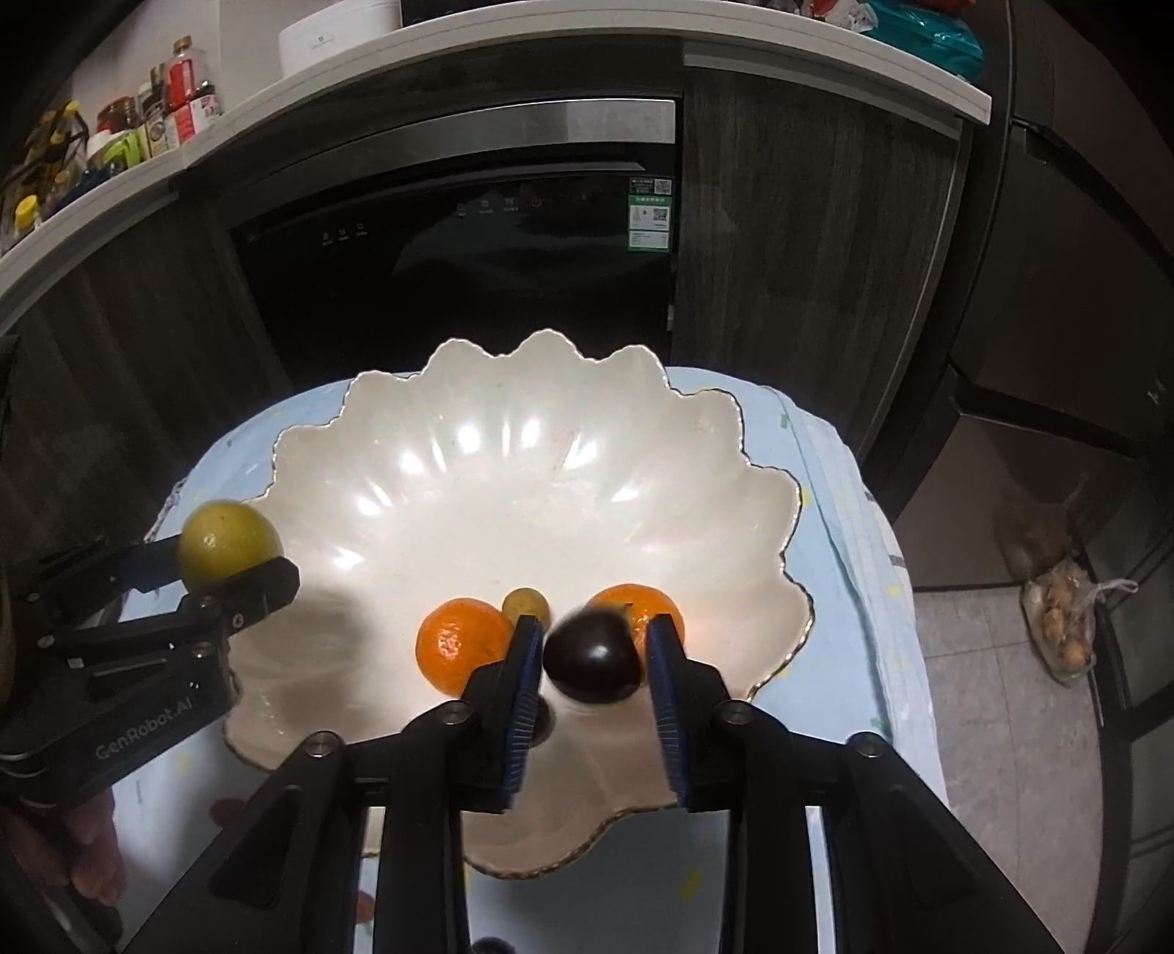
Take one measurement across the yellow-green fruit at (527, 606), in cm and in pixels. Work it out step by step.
Physical size ≈ 2.2 cm
Endpoints: (503, 603), (550, 610)
Size in pixels = √((550 - 503)² + (610 - 603)²) = 48 px
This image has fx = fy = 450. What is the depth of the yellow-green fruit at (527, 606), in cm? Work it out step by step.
Depth = focal length × physical size / size in pixels = 450 × 2.2 / 48 = 20.6 cm
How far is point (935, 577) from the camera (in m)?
0.667
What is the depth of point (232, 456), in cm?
31.4
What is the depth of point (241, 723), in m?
0.124
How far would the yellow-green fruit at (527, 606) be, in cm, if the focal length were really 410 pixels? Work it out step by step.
Depth = focal length × physical size / size in pixels = 410 × 2.2 / 48 = 18.8 cm
